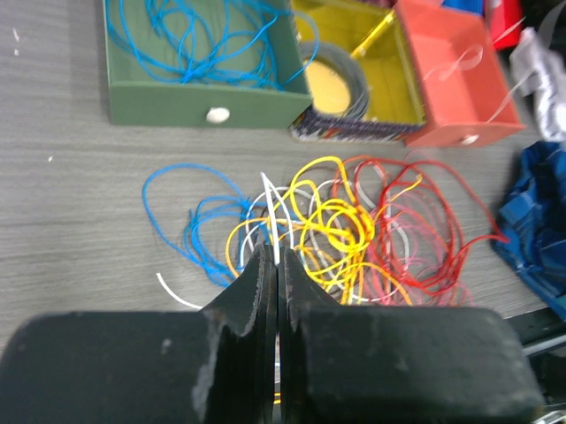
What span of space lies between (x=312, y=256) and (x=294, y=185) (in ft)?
0.25

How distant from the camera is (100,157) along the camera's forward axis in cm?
30.4

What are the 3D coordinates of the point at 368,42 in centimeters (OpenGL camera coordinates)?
(12.0, 24.3, -48.9)

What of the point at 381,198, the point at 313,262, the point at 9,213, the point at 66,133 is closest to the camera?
the point at 9,213

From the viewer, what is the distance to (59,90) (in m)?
0.30

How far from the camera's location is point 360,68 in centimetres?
44.5

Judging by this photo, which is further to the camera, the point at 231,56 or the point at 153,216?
the point at 231,56

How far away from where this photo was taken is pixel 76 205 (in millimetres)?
286

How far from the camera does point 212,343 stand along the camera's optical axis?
0.03m

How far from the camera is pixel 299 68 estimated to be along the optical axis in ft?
1.17

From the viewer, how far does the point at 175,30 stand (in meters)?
0.37

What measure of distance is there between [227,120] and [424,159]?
0.946ft

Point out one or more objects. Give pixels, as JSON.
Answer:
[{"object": "white cable", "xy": [271, 208]}]

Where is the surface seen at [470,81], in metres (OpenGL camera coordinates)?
(0.305, 0.217, -0.564)

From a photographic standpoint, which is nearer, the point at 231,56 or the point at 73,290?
the point at 73,290

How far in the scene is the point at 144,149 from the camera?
323 millimetres

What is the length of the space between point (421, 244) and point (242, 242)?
238 mm

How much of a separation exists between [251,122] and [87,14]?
0.614ft
